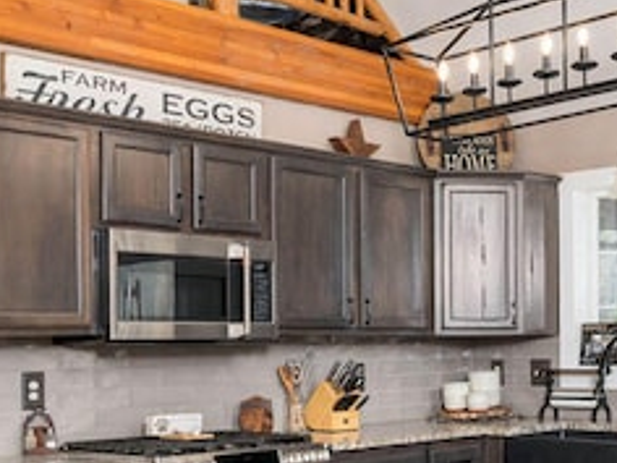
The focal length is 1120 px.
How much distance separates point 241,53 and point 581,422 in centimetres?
240

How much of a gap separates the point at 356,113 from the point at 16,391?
223cm

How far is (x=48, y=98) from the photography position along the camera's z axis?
4.66 m

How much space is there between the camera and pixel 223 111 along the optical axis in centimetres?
524

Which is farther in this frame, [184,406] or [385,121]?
[385,121]

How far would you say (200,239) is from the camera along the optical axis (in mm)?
4617

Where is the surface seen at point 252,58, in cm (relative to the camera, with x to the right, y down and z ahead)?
(-24, -77, 532)

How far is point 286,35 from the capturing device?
5.45 m

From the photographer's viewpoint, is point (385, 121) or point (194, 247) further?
point (385, 121)

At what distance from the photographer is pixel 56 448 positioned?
445 cm

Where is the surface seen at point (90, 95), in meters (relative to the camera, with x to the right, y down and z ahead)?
(-0.85, -0.53, 4.79)

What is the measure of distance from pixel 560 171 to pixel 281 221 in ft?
5.80

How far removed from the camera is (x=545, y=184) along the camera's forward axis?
18.9 ft

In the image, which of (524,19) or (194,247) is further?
(524,19)

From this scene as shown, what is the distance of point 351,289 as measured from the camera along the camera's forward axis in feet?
16.9

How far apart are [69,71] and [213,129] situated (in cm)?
71

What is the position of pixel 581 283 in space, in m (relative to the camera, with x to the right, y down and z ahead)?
(1.43, 0.27, 5.78)

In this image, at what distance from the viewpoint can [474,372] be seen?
5.94m

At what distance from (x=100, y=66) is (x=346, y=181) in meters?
1.13

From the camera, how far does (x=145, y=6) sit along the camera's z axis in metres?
4.96

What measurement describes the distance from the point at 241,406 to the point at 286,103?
146cm
